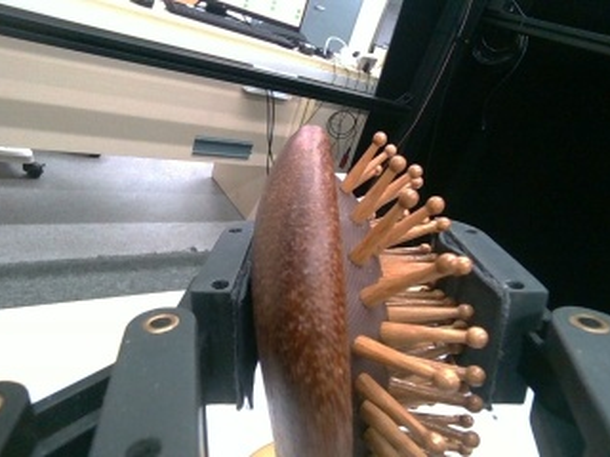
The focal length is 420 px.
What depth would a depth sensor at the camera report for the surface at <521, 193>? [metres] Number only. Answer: 1.22
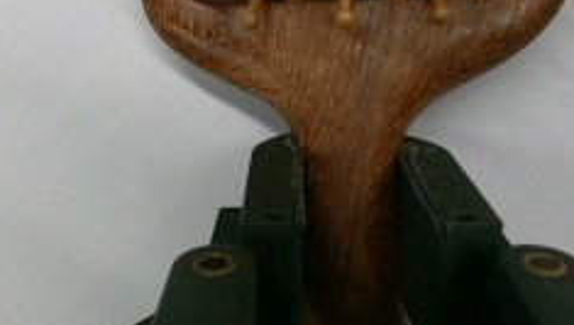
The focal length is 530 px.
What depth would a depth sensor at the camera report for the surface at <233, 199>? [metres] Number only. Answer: 0.12
